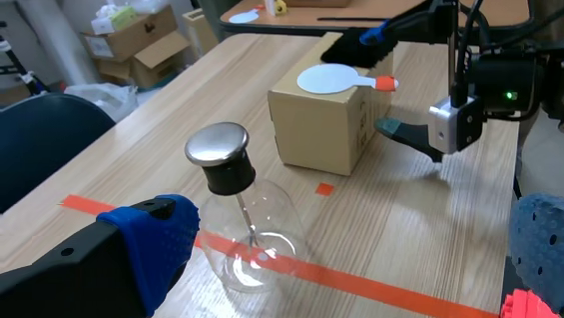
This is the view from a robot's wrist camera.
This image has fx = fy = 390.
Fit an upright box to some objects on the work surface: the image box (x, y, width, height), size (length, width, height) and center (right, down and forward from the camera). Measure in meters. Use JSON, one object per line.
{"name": "clear glass bottle", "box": [185, 122, 122, 170], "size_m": [0.083, 0.060, 0.154], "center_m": [-0.032, 0.054, 0.345]}

